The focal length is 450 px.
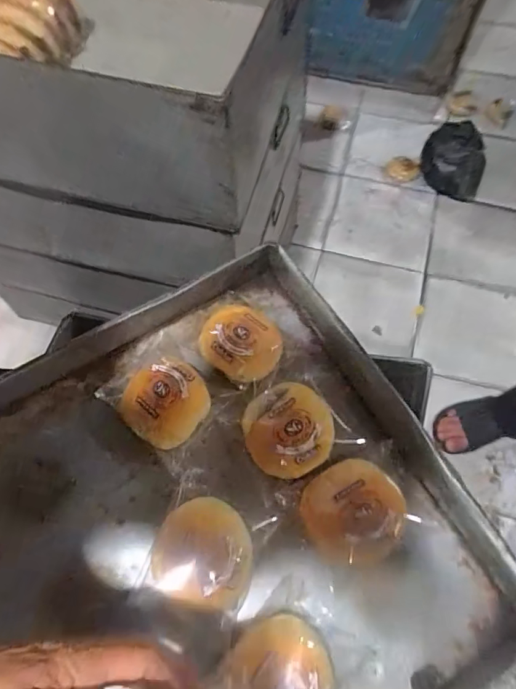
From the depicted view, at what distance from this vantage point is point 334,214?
4.341ft

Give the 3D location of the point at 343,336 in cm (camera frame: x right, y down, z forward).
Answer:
(9.6, -0.9, 49.7)

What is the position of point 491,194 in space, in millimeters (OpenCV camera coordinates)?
(701, -451, 1342)

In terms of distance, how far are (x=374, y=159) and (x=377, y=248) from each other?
1.530 feet

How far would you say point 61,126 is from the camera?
0.563m

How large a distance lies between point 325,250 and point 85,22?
786 millimetres

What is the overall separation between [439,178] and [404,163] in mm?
134

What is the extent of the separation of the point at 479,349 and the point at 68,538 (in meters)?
1.071

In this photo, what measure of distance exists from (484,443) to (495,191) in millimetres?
758

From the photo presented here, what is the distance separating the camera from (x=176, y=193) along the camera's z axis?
1.991 feet

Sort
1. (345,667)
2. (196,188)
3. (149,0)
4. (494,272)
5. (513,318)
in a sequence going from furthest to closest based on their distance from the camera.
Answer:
(494,272) > (513,318) > (149,0) > (196,188) > (345,667)

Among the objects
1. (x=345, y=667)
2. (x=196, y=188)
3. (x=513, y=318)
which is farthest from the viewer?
(x=513, y=318)

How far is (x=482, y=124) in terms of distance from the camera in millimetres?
1478

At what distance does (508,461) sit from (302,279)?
852mm

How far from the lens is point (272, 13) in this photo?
710 millimetres

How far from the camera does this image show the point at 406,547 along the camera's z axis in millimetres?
440

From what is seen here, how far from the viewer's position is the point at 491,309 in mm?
1212

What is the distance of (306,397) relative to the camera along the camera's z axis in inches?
18.69

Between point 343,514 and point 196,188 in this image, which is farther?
point 196,188

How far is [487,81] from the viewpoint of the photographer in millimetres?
1491

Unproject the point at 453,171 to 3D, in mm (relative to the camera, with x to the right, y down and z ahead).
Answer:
(570, -506, 1302)

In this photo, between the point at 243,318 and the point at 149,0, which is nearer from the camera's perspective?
the point at 243,318

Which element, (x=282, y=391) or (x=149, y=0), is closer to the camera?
(x=282, y=391)
